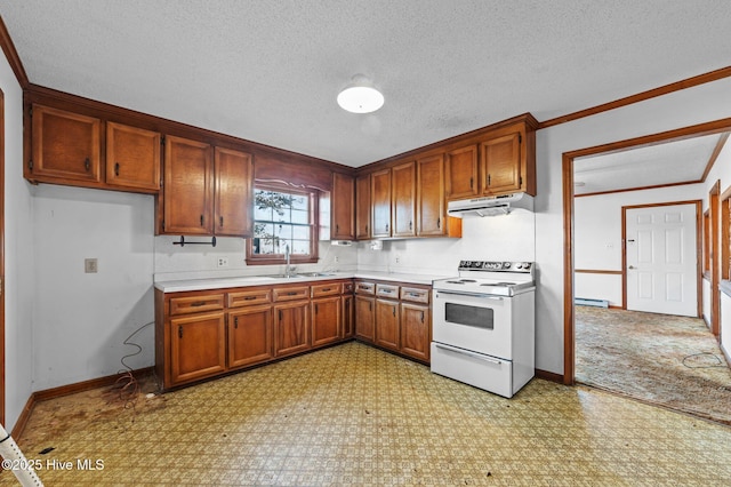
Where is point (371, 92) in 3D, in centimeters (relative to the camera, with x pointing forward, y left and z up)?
(225, -4, 104)

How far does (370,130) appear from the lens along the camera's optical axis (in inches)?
133

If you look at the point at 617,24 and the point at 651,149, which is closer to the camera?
the point at 617,24

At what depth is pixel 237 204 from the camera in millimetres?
3570

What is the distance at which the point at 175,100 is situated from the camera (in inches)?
106

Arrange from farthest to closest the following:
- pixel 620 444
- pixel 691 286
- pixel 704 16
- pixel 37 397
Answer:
pixel 691 286 → pixel 37 397 → pixel 620 444 → pixel 704 16

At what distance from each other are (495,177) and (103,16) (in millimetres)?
3120

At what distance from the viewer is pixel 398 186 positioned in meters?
4.24

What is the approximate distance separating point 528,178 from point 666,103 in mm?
1073

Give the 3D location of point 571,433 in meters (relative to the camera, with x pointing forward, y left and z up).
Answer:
(2.21, -1.39, -1.28)

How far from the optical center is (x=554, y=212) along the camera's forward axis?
3092 millimetres

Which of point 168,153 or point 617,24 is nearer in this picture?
point 617,24

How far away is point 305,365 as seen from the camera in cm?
348

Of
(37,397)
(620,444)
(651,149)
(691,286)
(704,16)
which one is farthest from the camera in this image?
(691,286)

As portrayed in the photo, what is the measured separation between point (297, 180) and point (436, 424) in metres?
3.12

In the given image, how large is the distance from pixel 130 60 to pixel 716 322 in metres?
7.32

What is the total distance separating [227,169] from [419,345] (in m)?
2.80

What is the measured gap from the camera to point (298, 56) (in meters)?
2.10

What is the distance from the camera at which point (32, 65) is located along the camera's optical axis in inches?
87.5

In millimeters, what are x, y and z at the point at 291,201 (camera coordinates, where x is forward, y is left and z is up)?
(4402, 992, 561)

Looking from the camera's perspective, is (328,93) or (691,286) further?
(691,286)

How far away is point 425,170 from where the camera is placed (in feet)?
12.8

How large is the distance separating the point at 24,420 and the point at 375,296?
3108 millimetres
